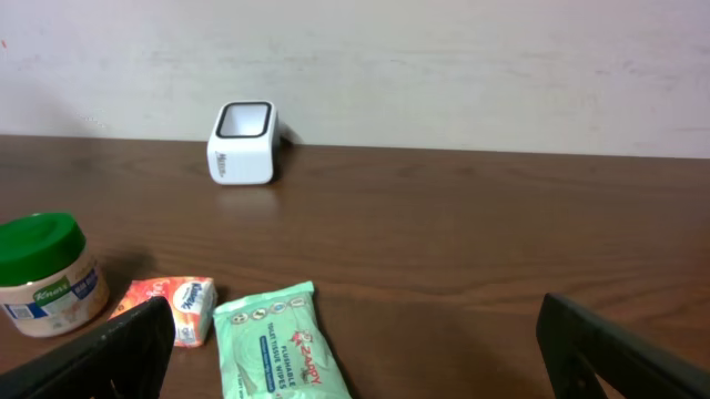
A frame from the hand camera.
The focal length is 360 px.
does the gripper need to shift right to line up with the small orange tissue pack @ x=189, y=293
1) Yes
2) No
2)
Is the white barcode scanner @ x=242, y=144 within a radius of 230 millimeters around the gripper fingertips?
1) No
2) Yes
1)
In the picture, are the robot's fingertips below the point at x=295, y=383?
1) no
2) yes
1)
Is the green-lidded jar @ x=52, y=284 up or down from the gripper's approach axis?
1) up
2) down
2)
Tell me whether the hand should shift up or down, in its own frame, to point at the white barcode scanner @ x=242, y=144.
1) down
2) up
1)
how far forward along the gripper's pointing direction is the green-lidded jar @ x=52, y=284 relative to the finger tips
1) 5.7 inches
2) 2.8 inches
1)
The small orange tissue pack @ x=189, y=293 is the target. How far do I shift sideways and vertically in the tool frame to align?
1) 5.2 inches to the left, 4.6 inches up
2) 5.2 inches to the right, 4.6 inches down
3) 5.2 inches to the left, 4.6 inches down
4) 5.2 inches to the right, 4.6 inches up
3)
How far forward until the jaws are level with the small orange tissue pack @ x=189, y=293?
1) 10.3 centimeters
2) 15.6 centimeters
2)
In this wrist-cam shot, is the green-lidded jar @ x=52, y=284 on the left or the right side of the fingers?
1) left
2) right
1)
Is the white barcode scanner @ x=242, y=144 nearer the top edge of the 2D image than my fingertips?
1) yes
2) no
1)
